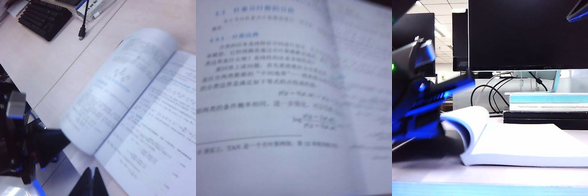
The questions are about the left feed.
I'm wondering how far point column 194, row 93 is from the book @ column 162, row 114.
~2.4 inches

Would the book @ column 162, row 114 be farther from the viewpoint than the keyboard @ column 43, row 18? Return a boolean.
False

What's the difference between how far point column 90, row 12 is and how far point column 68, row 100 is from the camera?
~4.5 inches

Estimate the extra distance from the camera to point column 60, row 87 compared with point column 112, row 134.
~7.7 inches

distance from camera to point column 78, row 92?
~19.0 inches

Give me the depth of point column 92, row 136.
~12.7 inches

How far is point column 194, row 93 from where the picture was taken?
~11.7 inches

